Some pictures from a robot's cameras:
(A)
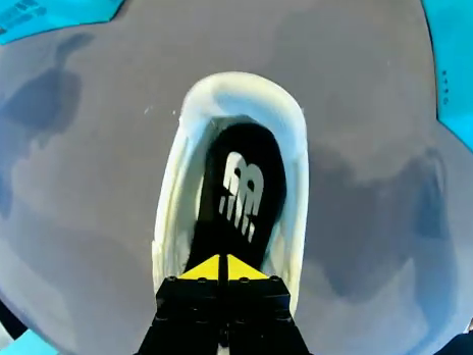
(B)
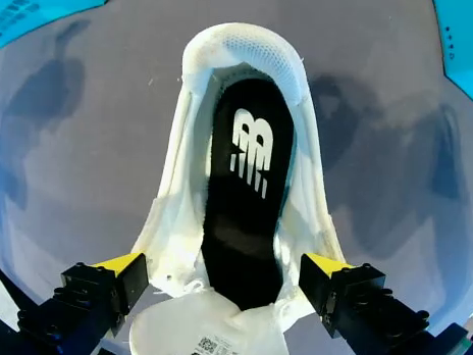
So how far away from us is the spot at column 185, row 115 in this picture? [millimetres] 101 millimetres
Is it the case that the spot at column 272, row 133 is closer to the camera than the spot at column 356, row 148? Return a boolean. true
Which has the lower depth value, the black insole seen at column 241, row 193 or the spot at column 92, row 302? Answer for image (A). the black insole seen at column 241, row 193
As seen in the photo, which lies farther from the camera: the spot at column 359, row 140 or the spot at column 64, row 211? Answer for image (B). the spot at column 64, row 211
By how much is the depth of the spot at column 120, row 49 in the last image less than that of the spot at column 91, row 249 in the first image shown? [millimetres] 27 millimetres
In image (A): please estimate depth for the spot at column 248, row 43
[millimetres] 170 millimetres
